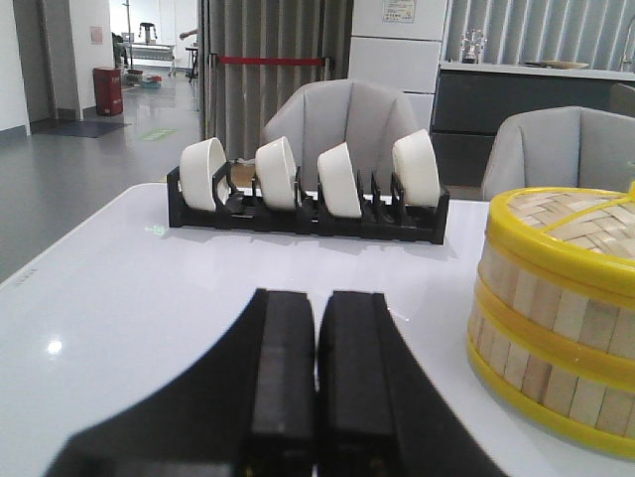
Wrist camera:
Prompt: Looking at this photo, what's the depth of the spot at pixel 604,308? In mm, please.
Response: 327mm.

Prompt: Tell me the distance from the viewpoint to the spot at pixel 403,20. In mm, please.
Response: 3047mm.

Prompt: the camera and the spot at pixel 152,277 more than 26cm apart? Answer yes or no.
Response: Yes.

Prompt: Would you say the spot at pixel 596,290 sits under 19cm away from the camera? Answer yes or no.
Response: No.

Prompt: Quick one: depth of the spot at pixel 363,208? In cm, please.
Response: 76.1cm.

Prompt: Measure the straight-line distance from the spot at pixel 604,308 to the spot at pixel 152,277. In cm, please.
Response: 45.1cm.

